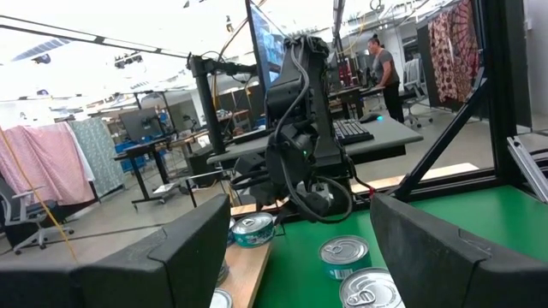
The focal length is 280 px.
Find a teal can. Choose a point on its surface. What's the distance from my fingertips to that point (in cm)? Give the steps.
Where the fingertips would meet: pixel (302, 205), depth ≈ 11.0 cm
Teal can: pixel (253, 228), depth ≈ 55.1 cm
Ahead = object depth − fingertip depth = 55.1 − 11.0 = 44.1 cm
Right of the fingertips ≈ -5.5 cm
Down from the fingertips ≈ 12.3 cm
Straight-line distance = √(ahead² + right² + down²) = √(44.1² + (-5.5)² + 12.3²) = 46.1 cm
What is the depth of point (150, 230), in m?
3.291
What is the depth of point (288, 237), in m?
0.628
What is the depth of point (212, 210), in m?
0.088
